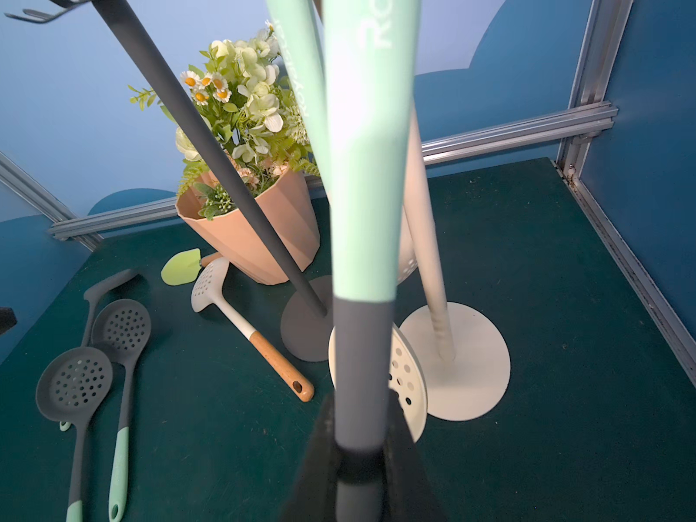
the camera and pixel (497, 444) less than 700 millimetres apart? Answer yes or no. yes
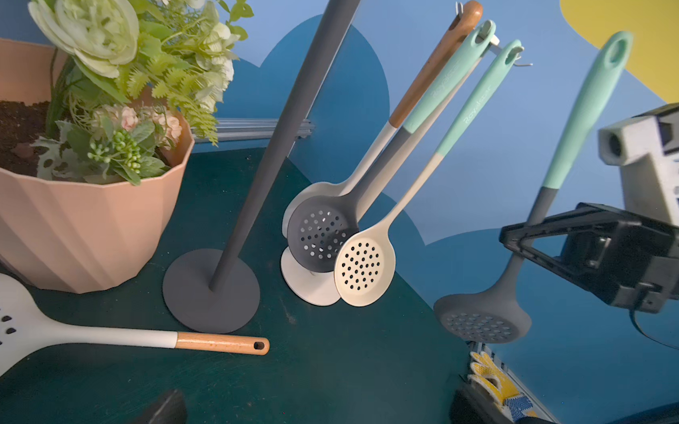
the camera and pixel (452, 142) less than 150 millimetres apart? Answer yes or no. no
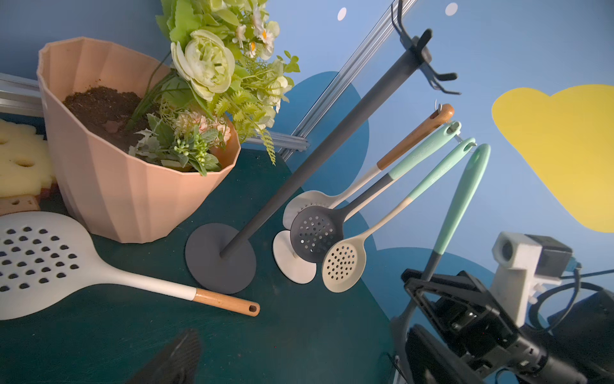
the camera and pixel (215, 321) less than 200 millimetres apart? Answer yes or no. no
